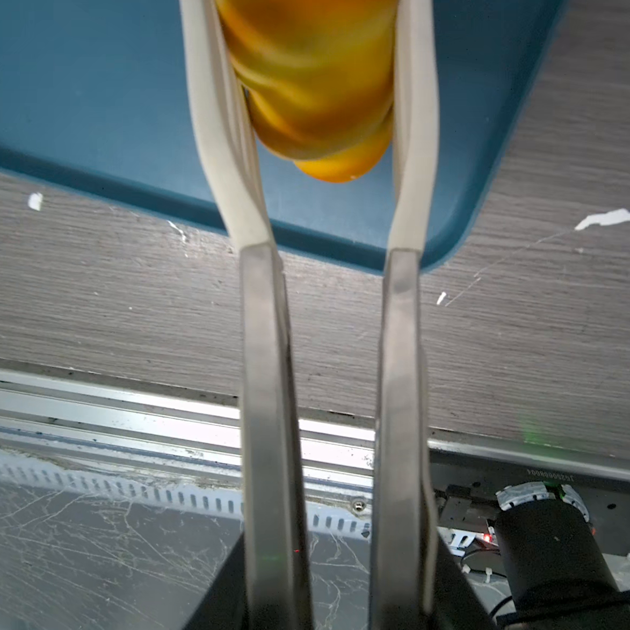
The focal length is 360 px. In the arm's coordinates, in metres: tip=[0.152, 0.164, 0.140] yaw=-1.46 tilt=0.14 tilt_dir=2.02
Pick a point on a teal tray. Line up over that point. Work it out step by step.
Teal tray: pixel (71, 86)
Where the gripper would land: (366, 285)
Gap right in the picture ≈ -0.139 m
Gap up in the picture ≈ 0.094 m
Picture right, in the arm's axes = (cos(yaw), sin(yaw)) = (cos(-1.46), sin(-1.46)) = (0.111, -0.994)
Picture up, in the arm's axes = (-sin(yaw), cos(yaw)) = (0.994, 0.111)
Move = gap right × picture right + gap up × picture up = -0.139 × (0.111, -0.994) + 0.094 × (0.994, 0.111) = (0.078, 0.149) m
Goal = tip + move = (0.152, 0.164) + (0.078, 0.149) = (0.230, 0.313) m
Distance to move = √(0.078² + 0.149²) = 0.168 m
Lined up before the move (within 0.02 m)? 0.168 ≥ 0.02, so no
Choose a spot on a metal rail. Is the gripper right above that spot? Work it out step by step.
Metal rail: pixel (128, 410)
Where the gripper would land: (366, 285)
Gap right in the picture ≈ -0.178 m
Gap up in the picture ≈ -0.106 m
Picture right, in the arm's axes = (cos(yaw), sin(yaw)) = (cos(-1.46), sin(-1.46)) = (0.111, -0.994)
Picture up, in the arm's axes = (-sin(yaw), cos(yaw)) = (0.994, 0.111)
Move = gap right × picture right + gap up × picture up = -0.178 × (0.111, -0.994) + (-0.106) × (0.994, 0.111) = (-0.125, 0.165) m
Goal = tip + move = (0.152, 0.164) + (-0.125, 0.165) = (0.027, 0.329) m
Distance to move = √((-0.125)² + 0.165²) = 0.207 m
Lined up (within 0.02 m)? 0.207 ≥ 0.02, so no
